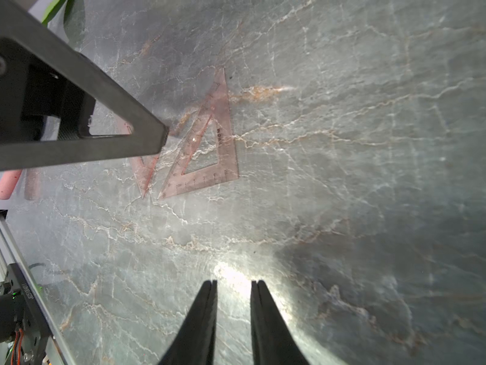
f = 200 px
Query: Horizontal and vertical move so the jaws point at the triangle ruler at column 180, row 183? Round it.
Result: left by 2 inches, up by 0 inches
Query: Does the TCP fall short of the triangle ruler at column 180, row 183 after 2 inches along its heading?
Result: yes
